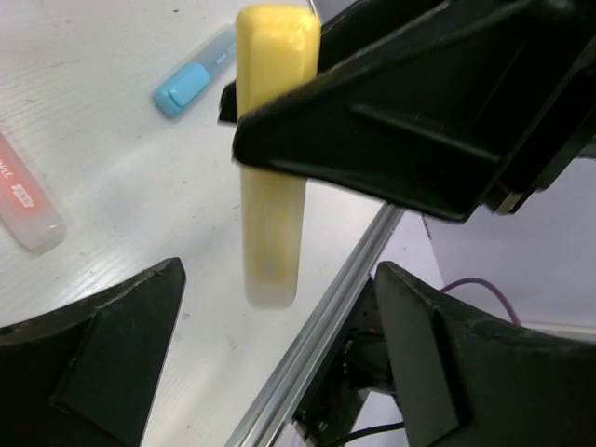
* **fingertip-to-orange-capped pink highlighter seen at 32,218 lateral offset (centimetres; positive means right):** -13.5
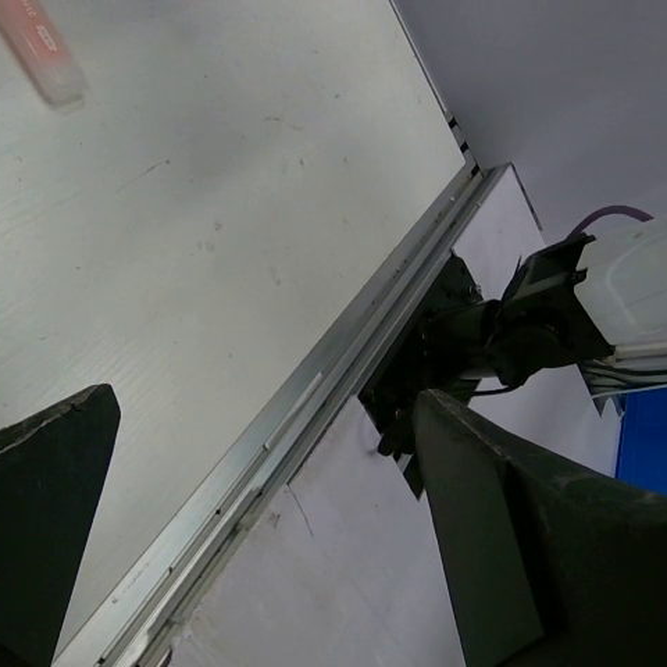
* **fingertip-to-pink highlighter lateral offset (centimetres; count right as positive):** -11.4
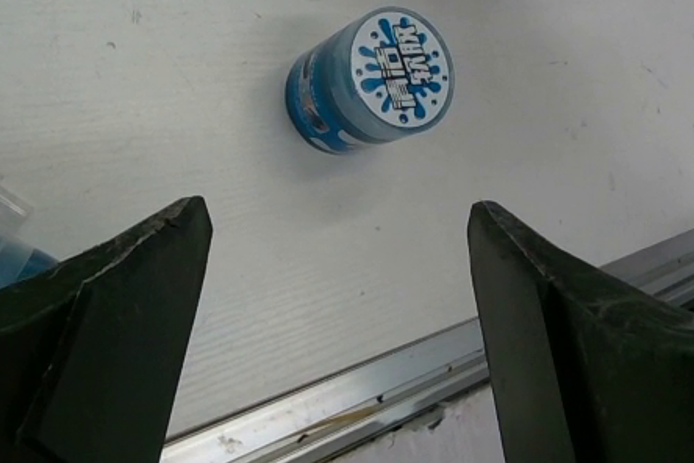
* **fingertip-to-small round blue-and-white tin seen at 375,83 lateral offset (centimetres; positive means right):** 1.3
